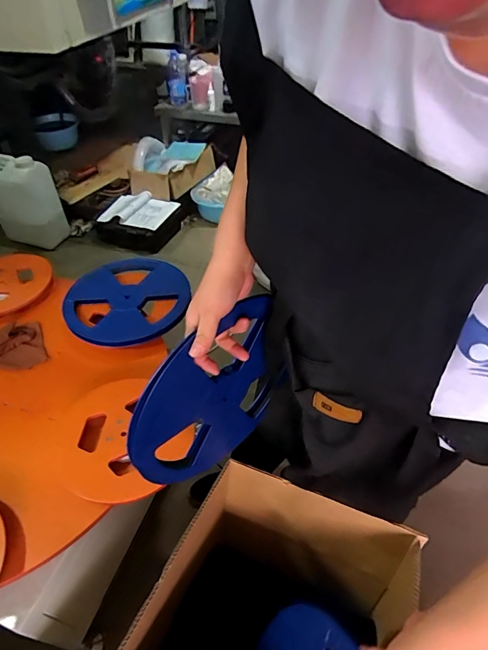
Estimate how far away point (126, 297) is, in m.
1.018
